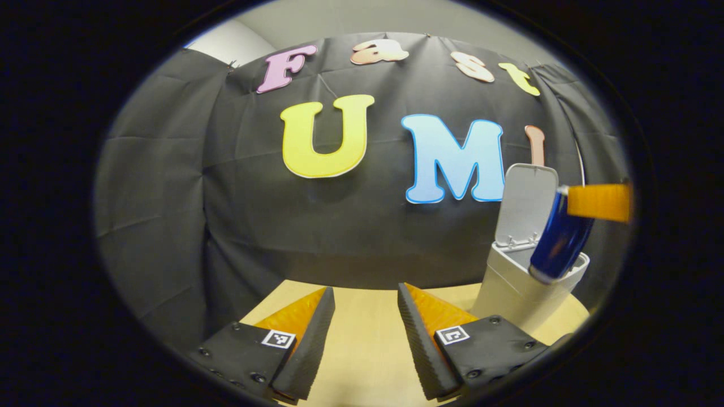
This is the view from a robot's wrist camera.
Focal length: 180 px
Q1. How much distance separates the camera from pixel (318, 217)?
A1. approx. 597 mm

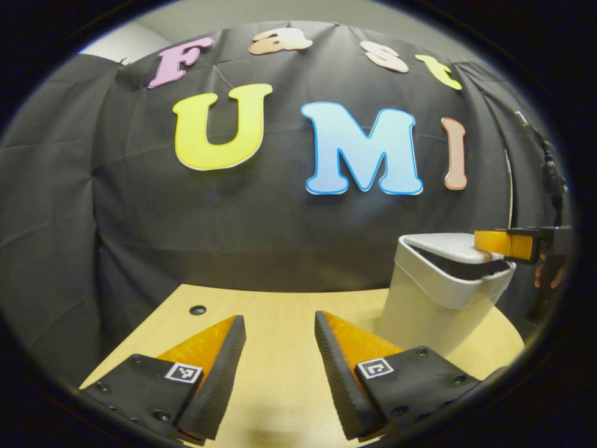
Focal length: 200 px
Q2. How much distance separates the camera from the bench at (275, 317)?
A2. approx. 519 mm

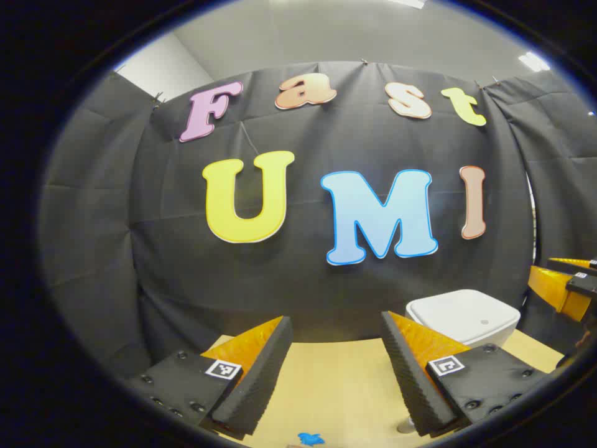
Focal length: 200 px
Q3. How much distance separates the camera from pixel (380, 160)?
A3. approx. 587 mm

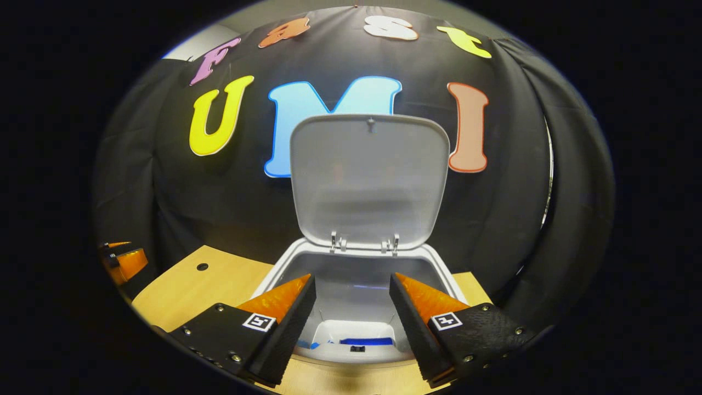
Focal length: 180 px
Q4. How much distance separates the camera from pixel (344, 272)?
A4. approx. 257 mm

